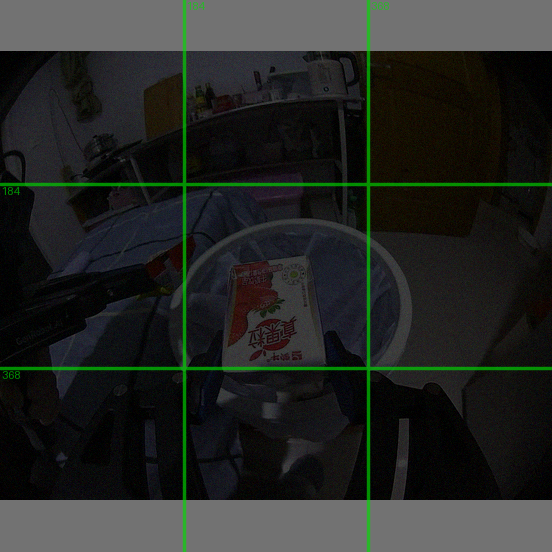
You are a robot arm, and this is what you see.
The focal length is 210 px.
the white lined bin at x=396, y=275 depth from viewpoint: 0.19 meters
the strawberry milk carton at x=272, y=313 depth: 0.11 meters
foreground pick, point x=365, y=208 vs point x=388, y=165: point x=388, y=165
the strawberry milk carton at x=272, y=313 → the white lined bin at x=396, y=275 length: 0.15 meters
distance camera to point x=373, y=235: 1.07 meters
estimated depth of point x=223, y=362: 0.09 meters
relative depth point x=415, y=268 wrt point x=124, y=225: 0.44 meters
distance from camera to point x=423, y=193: 0.85 meters
